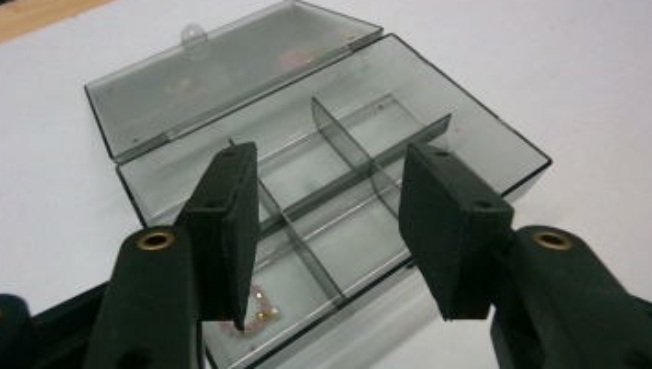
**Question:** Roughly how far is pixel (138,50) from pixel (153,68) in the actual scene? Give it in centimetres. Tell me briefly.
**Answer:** It comes to 3.1 centimetres.

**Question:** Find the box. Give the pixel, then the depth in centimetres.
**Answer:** (318,201), 22.9 centimetres

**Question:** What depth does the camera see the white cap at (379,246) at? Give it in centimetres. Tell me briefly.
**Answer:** I can't see the white cap here.

